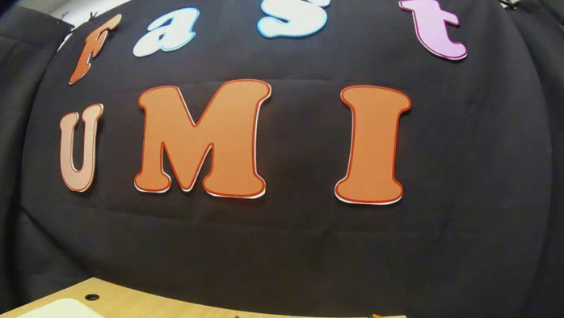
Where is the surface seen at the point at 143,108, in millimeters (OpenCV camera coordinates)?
(-381, -173, 640)

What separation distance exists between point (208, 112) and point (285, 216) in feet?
1.087

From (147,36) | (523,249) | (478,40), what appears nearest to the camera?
(523,249)

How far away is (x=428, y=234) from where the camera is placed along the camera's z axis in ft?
1.744

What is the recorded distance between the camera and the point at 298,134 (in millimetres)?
578

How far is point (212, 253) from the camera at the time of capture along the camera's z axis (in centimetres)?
59.7

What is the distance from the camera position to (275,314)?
0.596 metres

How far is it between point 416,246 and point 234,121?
546 mm

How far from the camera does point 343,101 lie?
576 millimetres

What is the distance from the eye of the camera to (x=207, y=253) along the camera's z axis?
1.965 ft

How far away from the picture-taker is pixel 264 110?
1.943 ft

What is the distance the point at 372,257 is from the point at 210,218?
40.2cm

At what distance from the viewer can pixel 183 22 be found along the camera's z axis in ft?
2.252

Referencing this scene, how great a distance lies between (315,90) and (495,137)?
19.68 inches

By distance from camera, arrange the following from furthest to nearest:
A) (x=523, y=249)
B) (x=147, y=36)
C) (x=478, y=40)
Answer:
(x=147, y=36) → (x=478, y=40) → (x=523, y=249)

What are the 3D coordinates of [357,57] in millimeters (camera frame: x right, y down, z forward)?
(177, -293, 588)

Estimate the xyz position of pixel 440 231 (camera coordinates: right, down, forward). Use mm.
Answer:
(388, 187, 528)

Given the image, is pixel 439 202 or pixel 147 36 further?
pixel 147 36

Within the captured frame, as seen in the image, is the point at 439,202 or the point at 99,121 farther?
the point at 99,121

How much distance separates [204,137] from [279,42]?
33.2 centimetres

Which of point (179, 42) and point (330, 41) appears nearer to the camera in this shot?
point (330, 41)

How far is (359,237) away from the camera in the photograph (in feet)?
1.806

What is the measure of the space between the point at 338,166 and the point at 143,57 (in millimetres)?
700
